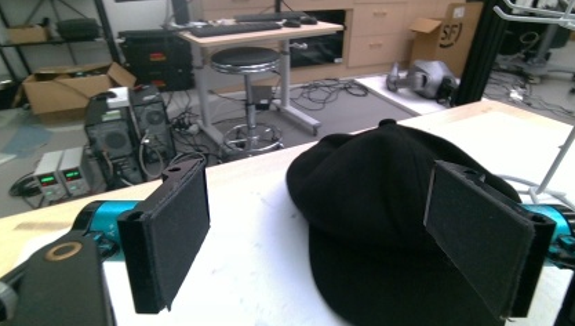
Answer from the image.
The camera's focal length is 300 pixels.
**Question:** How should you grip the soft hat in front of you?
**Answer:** Gently pinch the fabric

**Question:** Give me the depth of the cap located at (389, 205). Answer in a sentence.
**Answer:** That's 24.2cm.

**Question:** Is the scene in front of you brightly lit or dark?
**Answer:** Brightly lit

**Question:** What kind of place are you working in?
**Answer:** It looks like a cluttered lab or workshop, with equipment, cables and cardboard boxes on the floor.

